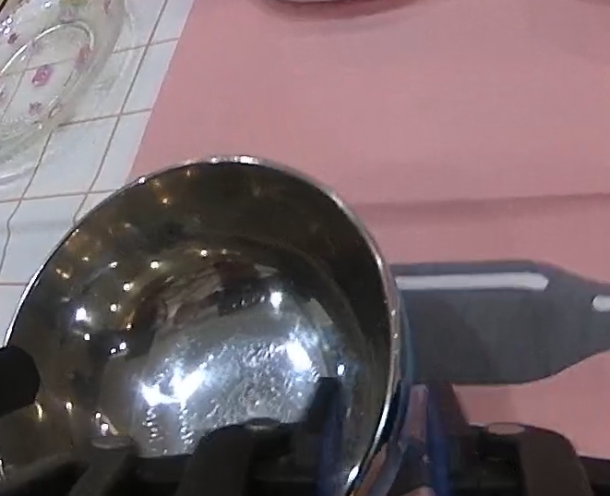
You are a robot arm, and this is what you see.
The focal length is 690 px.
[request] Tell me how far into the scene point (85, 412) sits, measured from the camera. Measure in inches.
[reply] 7.3
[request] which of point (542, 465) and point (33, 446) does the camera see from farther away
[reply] point (33, 446)
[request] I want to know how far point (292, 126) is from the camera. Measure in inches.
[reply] 11.5
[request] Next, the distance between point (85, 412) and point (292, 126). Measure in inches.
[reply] 6.1
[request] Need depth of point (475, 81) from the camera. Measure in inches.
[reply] 10.5
